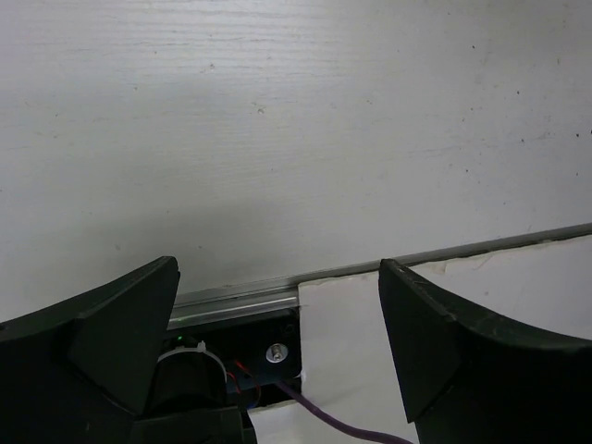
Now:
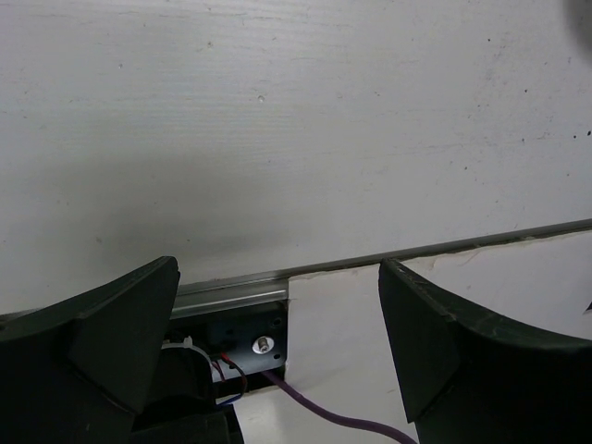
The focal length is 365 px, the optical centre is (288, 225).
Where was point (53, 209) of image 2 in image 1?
[77, 219]
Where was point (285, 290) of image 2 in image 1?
[296, 297]
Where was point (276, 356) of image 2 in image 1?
[290, 366]
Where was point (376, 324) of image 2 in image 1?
hidden
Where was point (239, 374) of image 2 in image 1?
[254, 384]
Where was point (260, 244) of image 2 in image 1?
[268, 250]
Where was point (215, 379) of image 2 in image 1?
[230, 389]
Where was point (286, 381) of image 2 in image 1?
[303, 395]
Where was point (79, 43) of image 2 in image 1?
[100, 71]
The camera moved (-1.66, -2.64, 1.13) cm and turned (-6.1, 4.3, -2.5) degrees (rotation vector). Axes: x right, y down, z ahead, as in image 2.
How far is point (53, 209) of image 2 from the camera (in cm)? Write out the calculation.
Same point in image 1: (77, 219)
Lens distortion: small
With the camera's turn undone = (77, 219) rotated by (6.1, -4.3, 2.5) degrees = (38, 168)
Disparity in y = 168 - 209 = -41 px
Pixels from centre = 168 - 225 = -57 px
Depth = (focal length * move down - pixels from centre * move ahead) / disparity = (365 * (-2.64) - (-57) * 1.13) / (-41) = (-963.6 - (-64.41)) / (-41) = -899.19 / (-41) = 21.9 cm
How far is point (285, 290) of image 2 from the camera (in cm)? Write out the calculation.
Same point in image 1: (296, 297)
Lens distortion: small
With the camera's turn undone = (296, 297) rotated by (6.1, -4.3, 2.5) degrees = (266, 257)
Disparity in y = 257 - 290 = -33 px
Pixels from centre = 257 - 225 = 32 px
Depth = (focal length * move down - pixels from centre * move ahead) / disparity = (365 * (-2.64) - 32 * 1.13) / (-33) = (-963.6 - 36.16) / (-33) = -999.76 / (-33) = 30.3 cm
